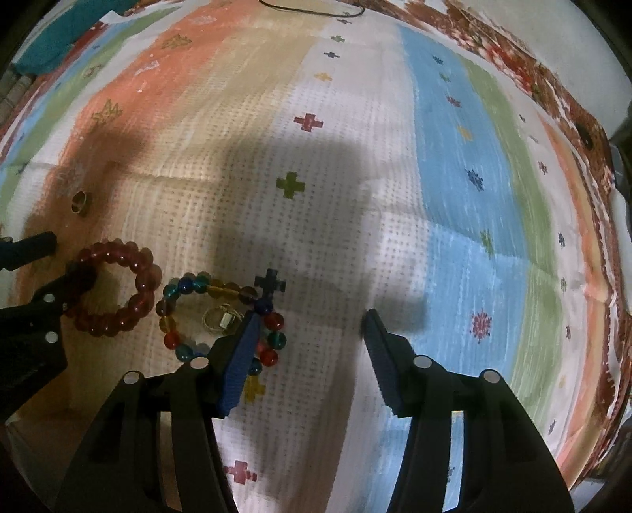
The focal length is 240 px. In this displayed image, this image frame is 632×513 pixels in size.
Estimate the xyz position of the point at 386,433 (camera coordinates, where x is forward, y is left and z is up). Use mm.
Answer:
(108, -41, -100)

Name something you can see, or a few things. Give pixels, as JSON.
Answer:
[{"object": "red bracelet", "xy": [115, 287]}, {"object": "multicolour bracelet", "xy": [185, 315]}]

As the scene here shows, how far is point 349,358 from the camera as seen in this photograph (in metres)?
0.116

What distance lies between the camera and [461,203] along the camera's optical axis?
15.0cm

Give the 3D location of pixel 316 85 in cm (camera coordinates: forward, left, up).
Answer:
(16.2, -0.1, 14.1)

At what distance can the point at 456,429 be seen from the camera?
0.412 feet

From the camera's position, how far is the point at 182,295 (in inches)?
4.47

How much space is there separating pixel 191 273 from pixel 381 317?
0.338 feet

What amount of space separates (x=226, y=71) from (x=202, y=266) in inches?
6.85

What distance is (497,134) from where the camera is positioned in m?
0.197

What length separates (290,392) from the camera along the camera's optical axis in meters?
0.109

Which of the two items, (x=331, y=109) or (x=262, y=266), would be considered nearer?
(x=262, y=266)

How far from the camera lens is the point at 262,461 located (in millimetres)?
96

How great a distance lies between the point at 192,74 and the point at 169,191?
0.129m

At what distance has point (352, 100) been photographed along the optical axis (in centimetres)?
16.2

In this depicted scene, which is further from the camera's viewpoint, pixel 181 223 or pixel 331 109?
pixel 331 109

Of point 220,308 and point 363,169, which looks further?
point 363,169

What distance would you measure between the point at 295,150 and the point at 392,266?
0.301 ft
